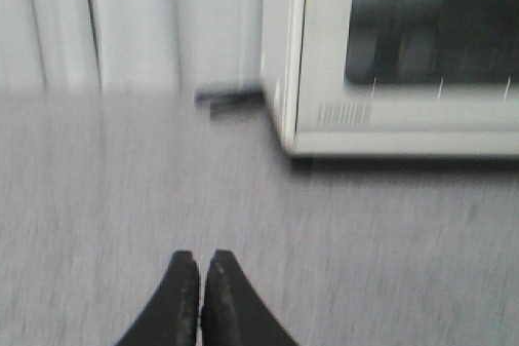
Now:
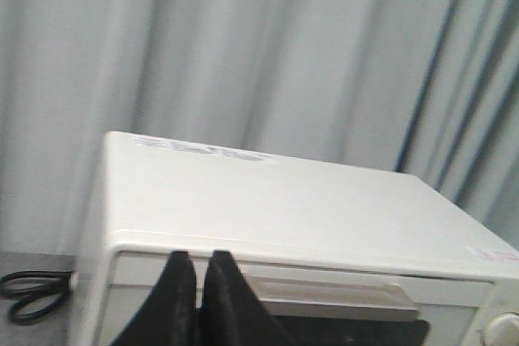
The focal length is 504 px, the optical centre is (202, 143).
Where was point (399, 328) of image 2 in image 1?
out of view
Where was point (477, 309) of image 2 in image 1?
out of view
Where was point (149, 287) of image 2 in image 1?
out of view
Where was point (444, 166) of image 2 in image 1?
out of view
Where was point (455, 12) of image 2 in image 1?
out of view
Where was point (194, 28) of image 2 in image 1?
out of view
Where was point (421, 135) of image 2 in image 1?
out of view
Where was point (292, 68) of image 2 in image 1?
out of view
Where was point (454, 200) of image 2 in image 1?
out of view
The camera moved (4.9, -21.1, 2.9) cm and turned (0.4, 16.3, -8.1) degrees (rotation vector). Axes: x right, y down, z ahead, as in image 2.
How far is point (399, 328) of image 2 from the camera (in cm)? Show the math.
Same point in image 1: out of view, so can't triangulate
Depth by eye ≈ 36.1 cm
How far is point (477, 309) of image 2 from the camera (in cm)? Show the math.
Same point in image 1: out of view, so can't triangulate
Depth by eye ≈ 38.9 cm
